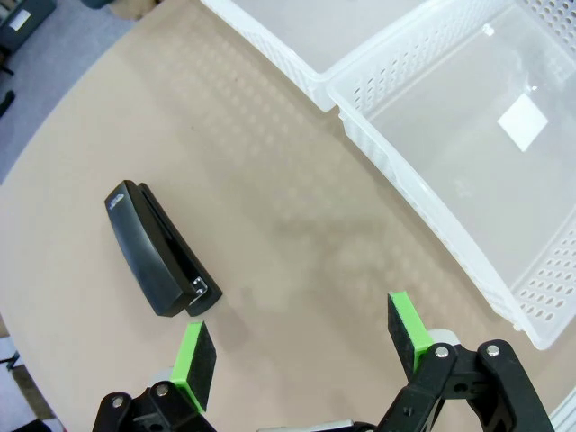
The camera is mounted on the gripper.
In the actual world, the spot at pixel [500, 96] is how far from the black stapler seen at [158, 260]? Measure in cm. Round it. Around 31 cm.
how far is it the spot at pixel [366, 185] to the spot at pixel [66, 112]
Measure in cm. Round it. Around 33 cm.
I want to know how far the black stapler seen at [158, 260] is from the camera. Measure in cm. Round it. Around 21 cm.
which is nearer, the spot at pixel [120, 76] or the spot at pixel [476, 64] The spot at pixel [476, 64].
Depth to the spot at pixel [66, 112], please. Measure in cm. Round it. Around 29 cm.
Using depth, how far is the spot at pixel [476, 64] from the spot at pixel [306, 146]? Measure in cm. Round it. Around 18 cm.
